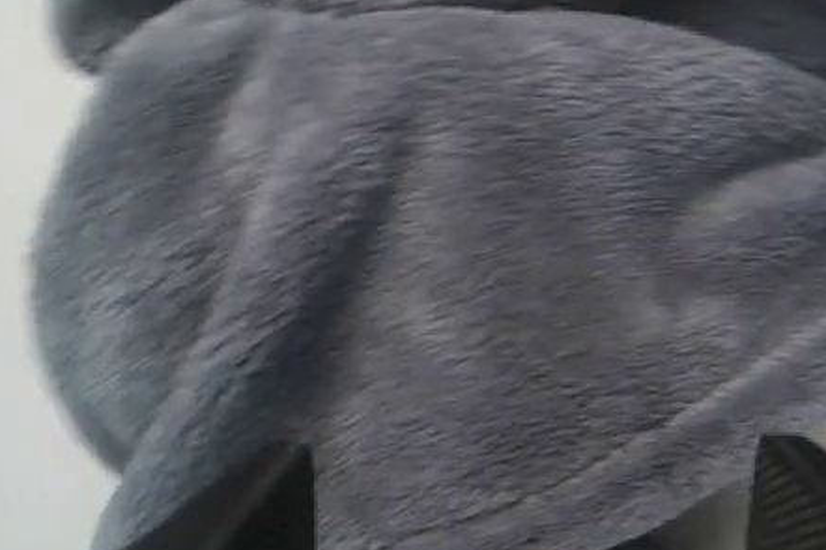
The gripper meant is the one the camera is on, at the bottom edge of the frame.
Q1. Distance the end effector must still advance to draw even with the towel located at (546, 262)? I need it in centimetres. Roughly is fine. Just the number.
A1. 9

